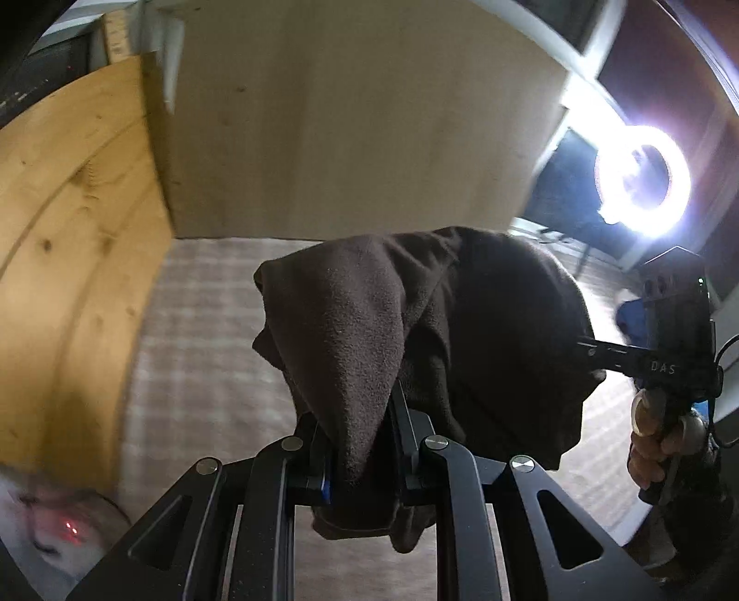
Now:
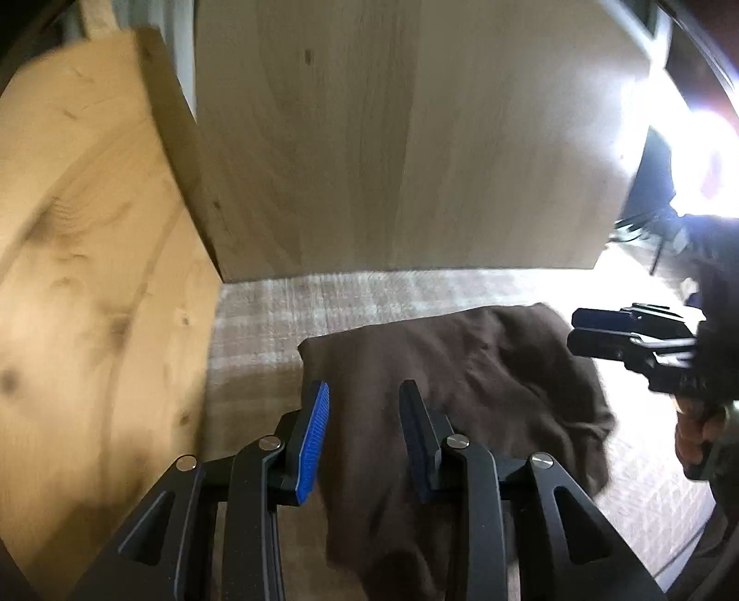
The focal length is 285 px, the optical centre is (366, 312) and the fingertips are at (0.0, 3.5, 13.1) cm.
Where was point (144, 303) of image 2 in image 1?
[124, 234]
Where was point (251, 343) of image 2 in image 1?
[183, 275]
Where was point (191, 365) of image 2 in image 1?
[143, 279]
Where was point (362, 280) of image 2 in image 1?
[265, 243]
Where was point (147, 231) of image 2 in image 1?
[132, 192]
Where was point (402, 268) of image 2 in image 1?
[298, 237]
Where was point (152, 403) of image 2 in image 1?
[114, 292]
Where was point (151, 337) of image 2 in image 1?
[123, 254]
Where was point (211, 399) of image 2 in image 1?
[151, 307]
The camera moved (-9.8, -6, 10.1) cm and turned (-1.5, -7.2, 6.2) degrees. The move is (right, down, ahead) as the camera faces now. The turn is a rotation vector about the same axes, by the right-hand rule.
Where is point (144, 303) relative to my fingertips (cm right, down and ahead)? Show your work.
Same point in image 1: (124, 234)
Lens distortion: too large to triangulate
Depth ≈ 15.4 cm
Right of the camera ≈ -15.4 cm
Down from the camera ≈ -0.6 cm
Offset = (right, down, depth) - fingertips = (-15.4, -0.6, 15.4) - (0.0, 3.5, 13.1) = (-15.4, -4.1, 2.3) cm
Between the fingers? no
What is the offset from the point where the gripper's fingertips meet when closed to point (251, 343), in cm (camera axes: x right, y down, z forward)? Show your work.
Same point in image 1: (183, 275)
Lens distortion: too large to triangulate
Depth ≈ 24.4 cm
Right of the camera ≈ -10.5 cm
Down from the camera ≈ 2.8 cm
Offset = (right, down, depth) - fingertips = (-10.5, 2.8, 24.4) - (0.0, 3.5, 13.1) = (-10.5, -0.7, 11.3) cm
Between the fingers? no
